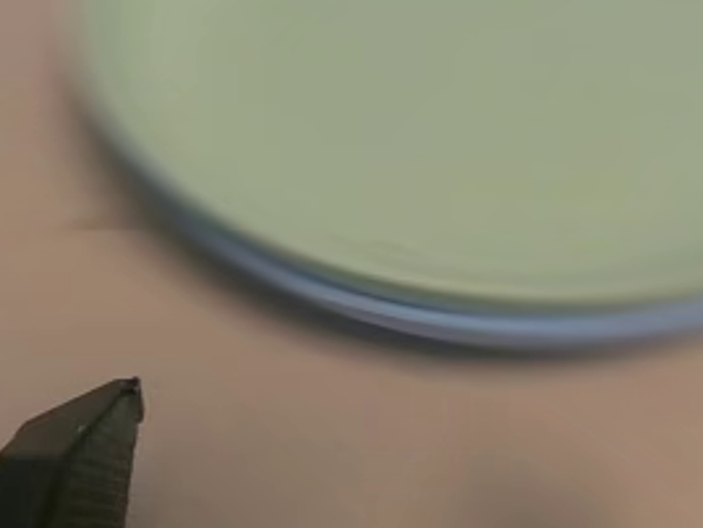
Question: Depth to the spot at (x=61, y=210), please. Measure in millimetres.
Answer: 233 millimetres, roughly.

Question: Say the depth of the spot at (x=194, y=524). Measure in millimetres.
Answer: I'd say 185 millimetres.

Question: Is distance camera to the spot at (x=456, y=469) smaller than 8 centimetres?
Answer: Nope.

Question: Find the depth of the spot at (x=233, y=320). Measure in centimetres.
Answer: Approximately 21.1 centimetres.

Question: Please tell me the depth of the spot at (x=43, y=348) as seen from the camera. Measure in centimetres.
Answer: It's 21.1 centimetres away.

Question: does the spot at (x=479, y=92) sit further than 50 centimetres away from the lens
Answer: Nope.

